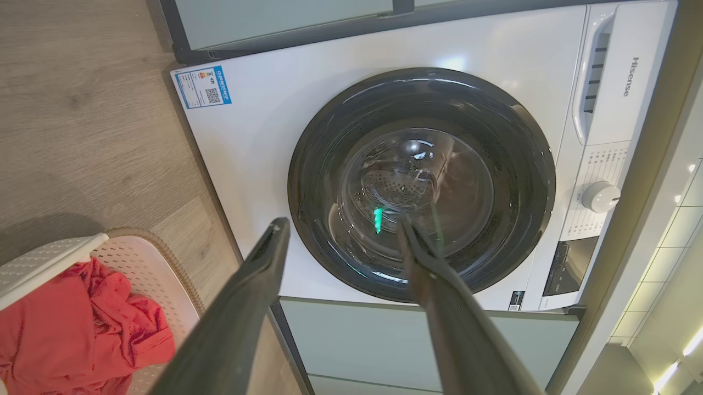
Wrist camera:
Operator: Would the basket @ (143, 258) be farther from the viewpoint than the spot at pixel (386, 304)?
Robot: No
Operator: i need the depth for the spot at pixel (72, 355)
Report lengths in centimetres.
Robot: It's about 31.5 centimetres away.
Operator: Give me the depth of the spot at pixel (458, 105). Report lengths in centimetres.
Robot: About 41.2 centimetres from the camera.
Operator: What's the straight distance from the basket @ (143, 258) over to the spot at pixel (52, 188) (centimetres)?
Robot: Estimated: 16.0 centimetres.
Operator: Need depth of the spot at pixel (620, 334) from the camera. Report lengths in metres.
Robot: Around 1.334 metres.
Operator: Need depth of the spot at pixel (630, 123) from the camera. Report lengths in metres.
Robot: I'd say 0.403 metres.
